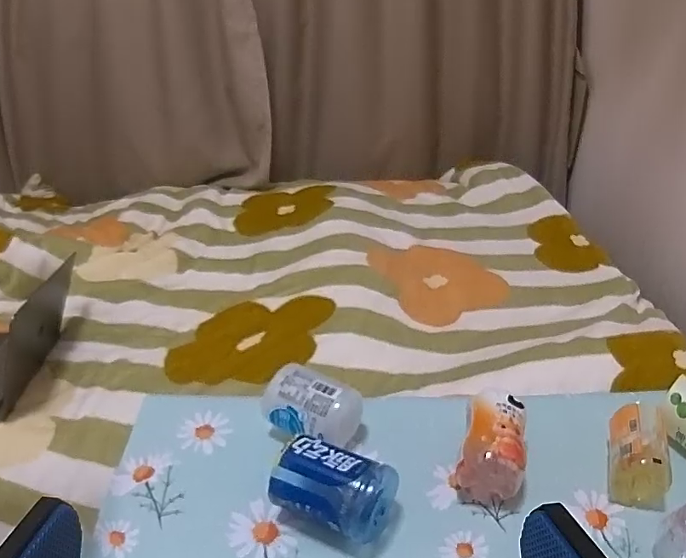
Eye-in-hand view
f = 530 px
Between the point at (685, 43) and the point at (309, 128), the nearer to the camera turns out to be the point at (685, 43).
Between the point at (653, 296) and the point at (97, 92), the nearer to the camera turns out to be the point at (653, 296).
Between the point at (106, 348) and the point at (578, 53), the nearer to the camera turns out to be the point at (106, 348).
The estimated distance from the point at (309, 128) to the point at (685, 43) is one hundred twelve centimetres.
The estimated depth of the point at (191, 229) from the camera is one hundred twenty-nine centimetres.
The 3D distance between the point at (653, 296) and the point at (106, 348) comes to one hundred twenty-six centimetres.
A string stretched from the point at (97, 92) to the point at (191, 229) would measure sixty-one centimetres.
